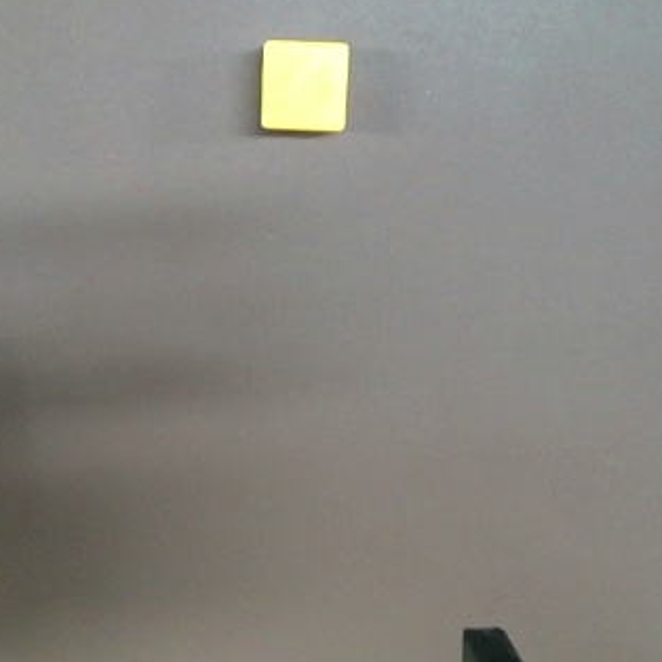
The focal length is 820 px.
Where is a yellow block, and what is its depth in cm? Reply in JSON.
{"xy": [302, 70], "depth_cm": 46.8}
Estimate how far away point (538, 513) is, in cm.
60.4
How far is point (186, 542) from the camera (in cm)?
61.3
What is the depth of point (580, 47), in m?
0.508
